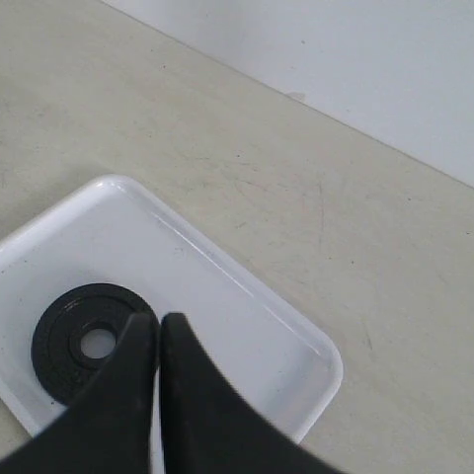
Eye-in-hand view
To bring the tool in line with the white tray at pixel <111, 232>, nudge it left.
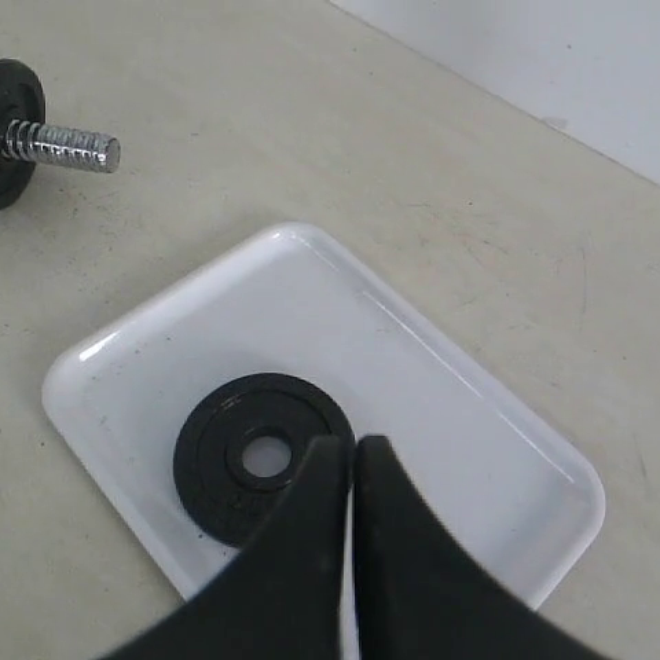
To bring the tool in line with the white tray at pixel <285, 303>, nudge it left.
